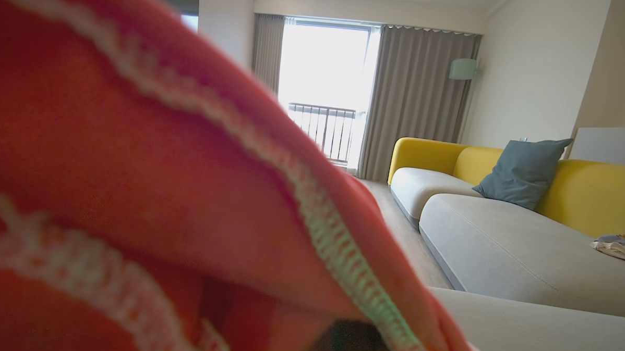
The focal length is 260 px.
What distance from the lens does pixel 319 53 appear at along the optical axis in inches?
141.86

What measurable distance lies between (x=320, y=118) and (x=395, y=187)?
1.748 meters

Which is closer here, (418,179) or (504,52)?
(418,179)

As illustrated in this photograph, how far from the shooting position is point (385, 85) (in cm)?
346.3

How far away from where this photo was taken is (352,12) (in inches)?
125.42

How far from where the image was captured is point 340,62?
3599mm

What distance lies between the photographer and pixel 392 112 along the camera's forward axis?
352.3 centimetres

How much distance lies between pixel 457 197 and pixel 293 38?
10.290 feet

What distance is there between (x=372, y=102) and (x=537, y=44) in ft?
5.795

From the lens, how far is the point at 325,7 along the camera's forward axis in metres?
3.215

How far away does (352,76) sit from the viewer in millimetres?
3617

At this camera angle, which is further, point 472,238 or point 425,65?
point 425,65

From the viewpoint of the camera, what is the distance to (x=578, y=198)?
1.131m

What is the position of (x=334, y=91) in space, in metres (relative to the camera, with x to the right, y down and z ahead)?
(0.313, -1.190, 3.688)

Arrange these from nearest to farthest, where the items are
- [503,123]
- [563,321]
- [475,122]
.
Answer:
[563,321] < [503,123] < [475,122]

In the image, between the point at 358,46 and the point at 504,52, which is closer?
the point at 504,52

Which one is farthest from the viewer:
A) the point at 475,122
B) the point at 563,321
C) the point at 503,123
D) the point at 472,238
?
the point at 475,122

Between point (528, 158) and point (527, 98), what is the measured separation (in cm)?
117.0

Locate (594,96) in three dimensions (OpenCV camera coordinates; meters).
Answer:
(1.834, -0.517, 1.606)

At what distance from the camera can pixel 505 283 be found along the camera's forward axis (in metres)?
0.759

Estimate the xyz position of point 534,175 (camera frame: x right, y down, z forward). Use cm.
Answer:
(117.2, -0.1, 134.1)

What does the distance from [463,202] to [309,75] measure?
2.934 meters

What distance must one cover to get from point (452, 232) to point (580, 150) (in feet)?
3.497
